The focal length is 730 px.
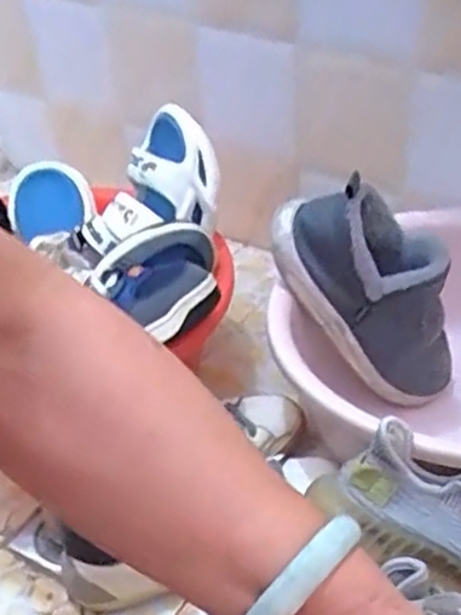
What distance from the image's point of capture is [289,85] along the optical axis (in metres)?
0.88

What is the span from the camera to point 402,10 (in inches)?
32.50

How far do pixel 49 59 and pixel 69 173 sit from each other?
0.777 feet

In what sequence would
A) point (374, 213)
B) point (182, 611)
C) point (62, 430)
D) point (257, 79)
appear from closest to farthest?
point (62, 430)
point (182, 611)
point (374, 213)
point (257, 79)

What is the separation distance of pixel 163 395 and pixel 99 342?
0.03m

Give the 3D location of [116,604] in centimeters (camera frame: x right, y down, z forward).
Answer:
(-10.3, 26.5, 62.9)

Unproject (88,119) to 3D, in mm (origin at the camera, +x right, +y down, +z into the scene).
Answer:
(-188, -244, 1083)

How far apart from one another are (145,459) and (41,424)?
4.4cm

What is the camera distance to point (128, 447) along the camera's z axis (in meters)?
0.30

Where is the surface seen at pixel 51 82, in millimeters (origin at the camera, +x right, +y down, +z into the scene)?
(-237, -290, 1090)

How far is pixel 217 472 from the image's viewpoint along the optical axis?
29.3cm

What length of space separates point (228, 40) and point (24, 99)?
1.174ft

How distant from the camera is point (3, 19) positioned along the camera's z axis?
107.7 centimetres

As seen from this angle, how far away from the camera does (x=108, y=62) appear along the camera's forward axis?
3.316 ft

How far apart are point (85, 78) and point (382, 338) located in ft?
1.83

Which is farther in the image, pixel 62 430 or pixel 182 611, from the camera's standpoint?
pixel 182 611

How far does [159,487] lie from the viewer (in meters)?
0.29

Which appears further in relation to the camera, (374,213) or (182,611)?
(374,213)

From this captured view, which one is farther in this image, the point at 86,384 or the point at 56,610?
the point at 56,610

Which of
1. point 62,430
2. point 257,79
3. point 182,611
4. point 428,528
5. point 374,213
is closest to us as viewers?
point 62,430

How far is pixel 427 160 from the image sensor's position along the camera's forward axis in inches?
42.18

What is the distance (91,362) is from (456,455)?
35.3cm

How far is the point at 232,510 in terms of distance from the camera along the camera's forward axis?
28.6 centimetres
